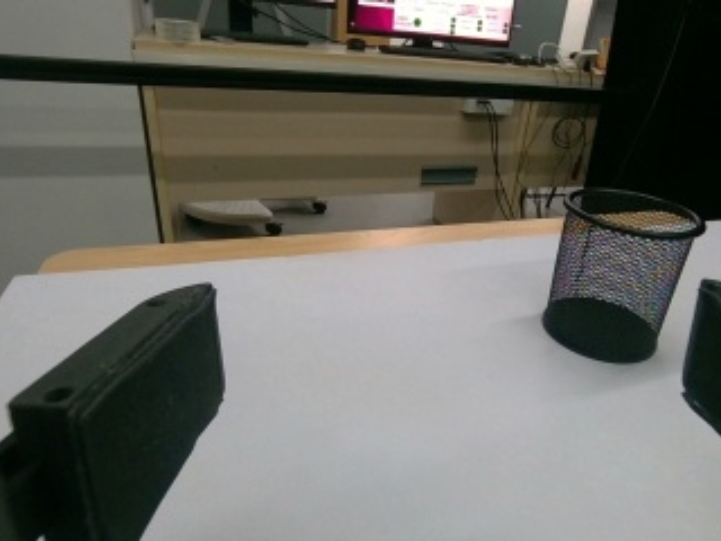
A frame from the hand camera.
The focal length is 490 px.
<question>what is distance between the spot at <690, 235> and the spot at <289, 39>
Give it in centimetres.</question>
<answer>148.3 centimetres.</answer>
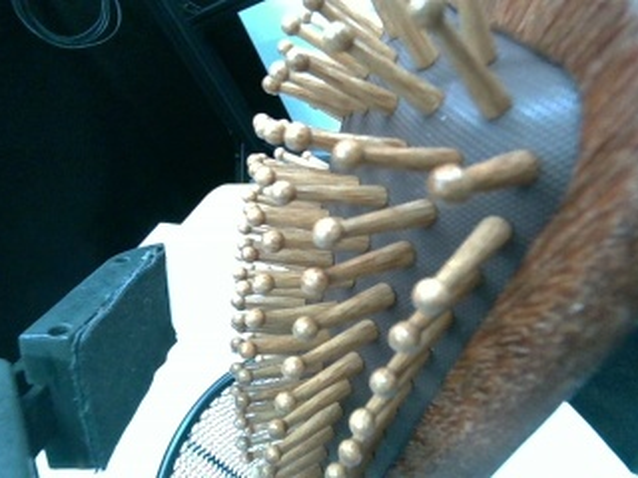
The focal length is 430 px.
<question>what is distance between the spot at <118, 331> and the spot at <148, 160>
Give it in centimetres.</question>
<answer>143.9 centimetres.</answer>
